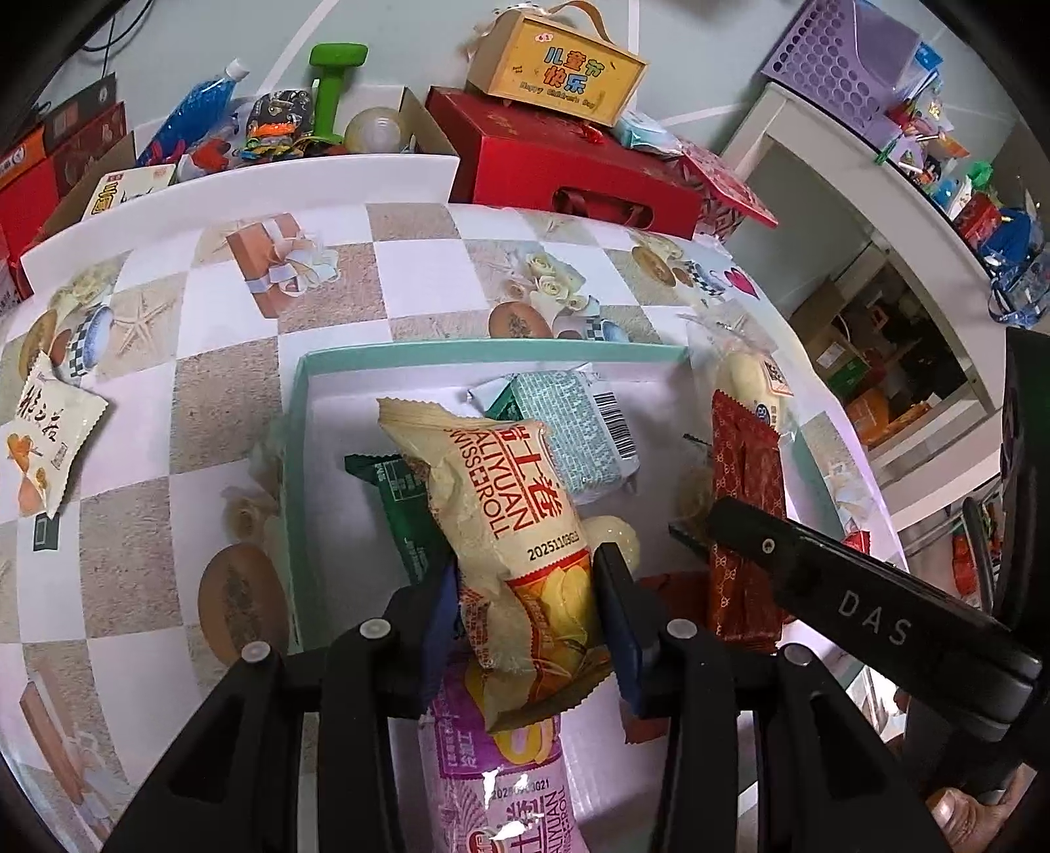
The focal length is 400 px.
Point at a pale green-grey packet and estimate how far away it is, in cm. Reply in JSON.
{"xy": [571, 427], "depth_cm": 17.3}
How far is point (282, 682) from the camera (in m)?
0.061
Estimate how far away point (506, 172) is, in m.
0.327
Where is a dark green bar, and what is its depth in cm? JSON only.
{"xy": [394, 499], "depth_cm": 13.6}
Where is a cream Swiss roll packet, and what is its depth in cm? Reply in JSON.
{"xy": [506, 525], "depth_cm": 9.9}
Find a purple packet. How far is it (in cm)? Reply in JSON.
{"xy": [499, 788], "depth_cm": 8.9}
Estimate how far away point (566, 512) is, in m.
0.109
